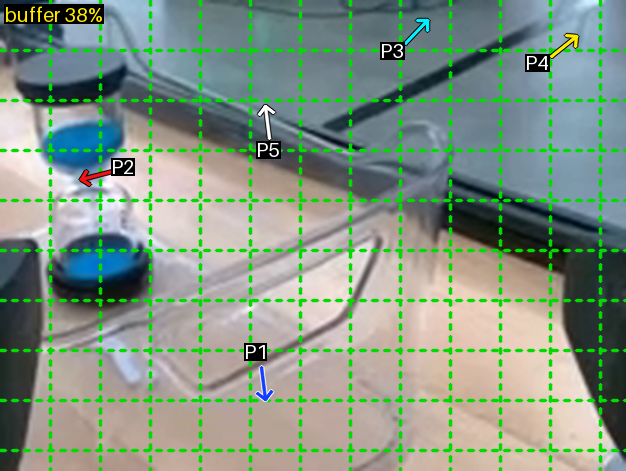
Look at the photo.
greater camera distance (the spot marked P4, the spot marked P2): the spot marked P4
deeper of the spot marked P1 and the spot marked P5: the spot marked P5
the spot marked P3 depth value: 3.3m
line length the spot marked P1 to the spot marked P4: 3.0m
